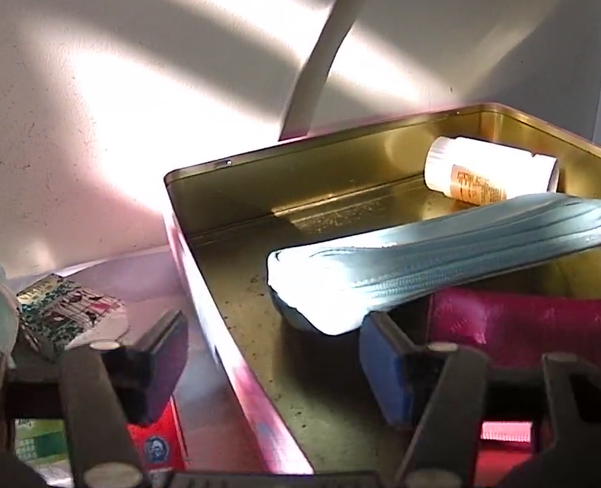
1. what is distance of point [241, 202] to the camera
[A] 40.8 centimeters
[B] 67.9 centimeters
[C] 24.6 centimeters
A
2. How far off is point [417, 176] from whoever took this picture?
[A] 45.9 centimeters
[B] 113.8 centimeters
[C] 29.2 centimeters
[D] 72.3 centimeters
A
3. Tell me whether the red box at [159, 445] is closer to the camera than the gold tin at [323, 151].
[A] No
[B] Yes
B
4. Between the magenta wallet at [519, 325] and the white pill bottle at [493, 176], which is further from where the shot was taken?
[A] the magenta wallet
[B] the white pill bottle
B
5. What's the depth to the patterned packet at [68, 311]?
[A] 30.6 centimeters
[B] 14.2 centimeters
A
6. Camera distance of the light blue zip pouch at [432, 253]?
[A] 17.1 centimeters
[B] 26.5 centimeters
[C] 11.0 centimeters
B
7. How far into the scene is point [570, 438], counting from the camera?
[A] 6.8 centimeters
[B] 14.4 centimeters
A
